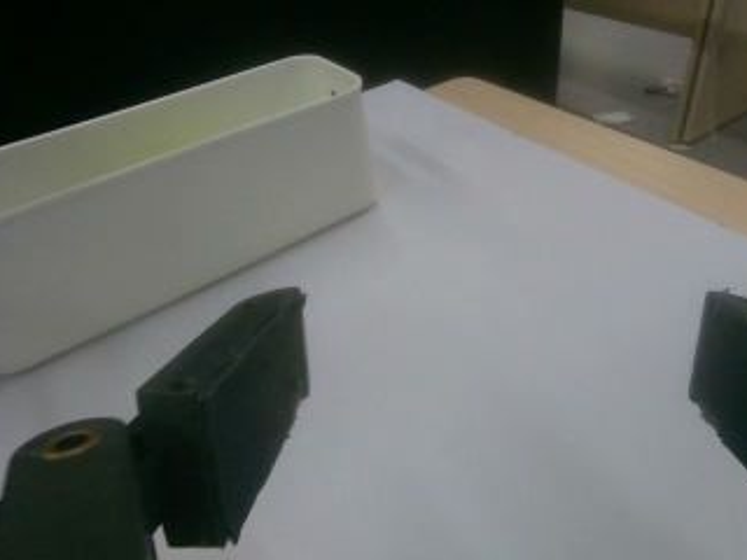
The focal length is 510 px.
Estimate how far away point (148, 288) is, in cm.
31.1
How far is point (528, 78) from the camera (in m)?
1.41
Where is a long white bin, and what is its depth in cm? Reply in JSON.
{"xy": [124, 206], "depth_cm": 27.9}
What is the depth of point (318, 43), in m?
1.03
